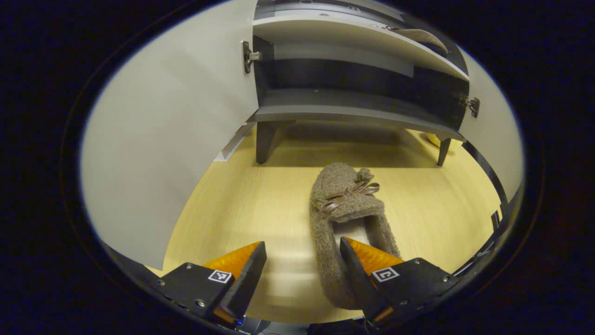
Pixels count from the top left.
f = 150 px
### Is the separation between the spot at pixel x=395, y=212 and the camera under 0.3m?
yes

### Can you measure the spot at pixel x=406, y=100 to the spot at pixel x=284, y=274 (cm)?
My estimate is 57.6cm.

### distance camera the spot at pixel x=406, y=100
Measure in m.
The spot at pixel x=406, y=100 sits about 0.330m away.

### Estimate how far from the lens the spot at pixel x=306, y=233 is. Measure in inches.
7.2in, roughly.

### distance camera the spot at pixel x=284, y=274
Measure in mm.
Looks like 138mm.

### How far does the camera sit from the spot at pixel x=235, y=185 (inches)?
9.9in from the camera.

